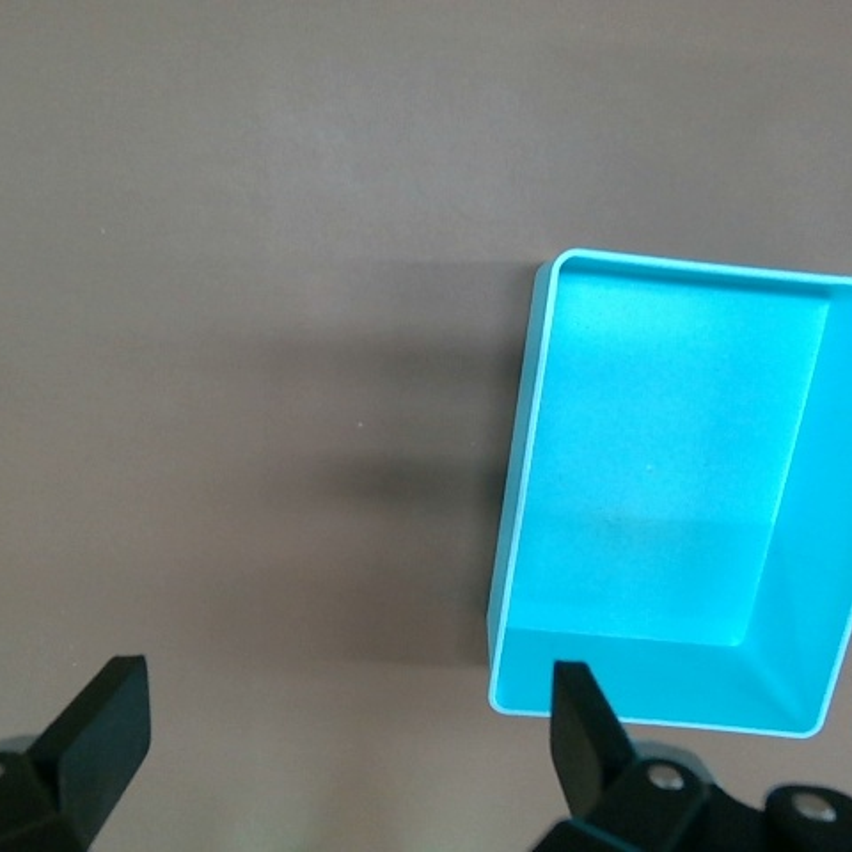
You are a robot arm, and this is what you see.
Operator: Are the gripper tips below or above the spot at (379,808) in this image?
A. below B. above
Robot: B
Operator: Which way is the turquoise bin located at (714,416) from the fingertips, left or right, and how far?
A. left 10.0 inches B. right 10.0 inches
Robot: B
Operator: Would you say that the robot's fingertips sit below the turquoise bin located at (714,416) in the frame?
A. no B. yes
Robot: B
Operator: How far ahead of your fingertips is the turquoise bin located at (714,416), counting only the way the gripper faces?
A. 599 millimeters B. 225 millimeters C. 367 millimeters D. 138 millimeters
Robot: C
